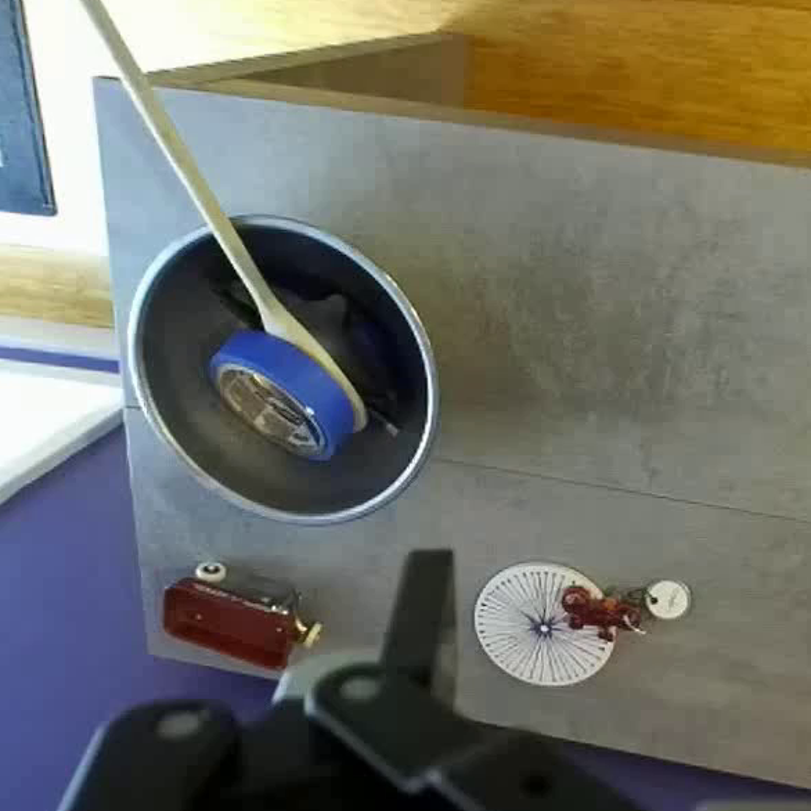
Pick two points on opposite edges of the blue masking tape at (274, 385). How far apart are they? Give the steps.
True span ≈ 9.3 cm
Edge pixels: (223, 346), (342, 441)
Span in pixels = √((342 - 223)² + (441 - 346)²) = 152 px
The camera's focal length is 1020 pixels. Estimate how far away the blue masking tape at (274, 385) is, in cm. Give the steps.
Distance from the camera = focal length · true span / span in pixels = 1020 · 9.3 / 152 = 62.4 cm
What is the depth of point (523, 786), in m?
0.09
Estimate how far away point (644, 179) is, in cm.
59.4
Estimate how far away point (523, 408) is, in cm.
67.6
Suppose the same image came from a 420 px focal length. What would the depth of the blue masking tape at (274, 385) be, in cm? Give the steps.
Distance from the camera = focal length · true span / span in pixels = 420 · 9.3 / 152 = 25.7 cm
